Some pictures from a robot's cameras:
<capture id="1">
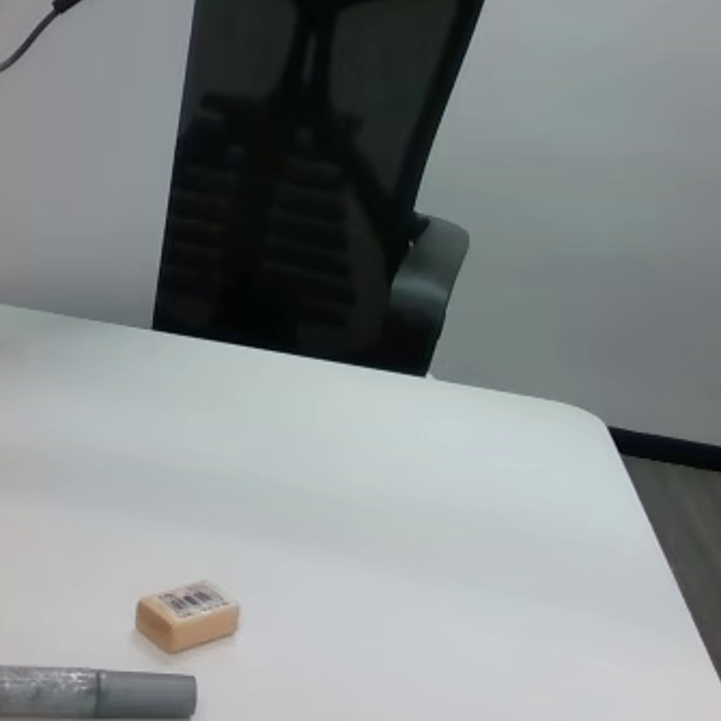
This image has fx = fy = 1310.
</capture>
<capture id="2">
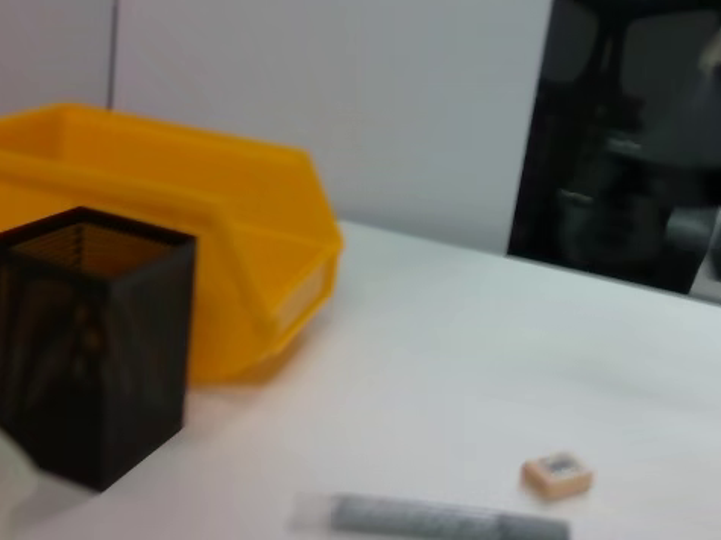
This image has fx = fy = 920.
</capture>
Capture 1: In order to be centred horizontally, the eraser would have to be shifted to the right.
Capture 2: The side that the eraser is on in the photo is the right.
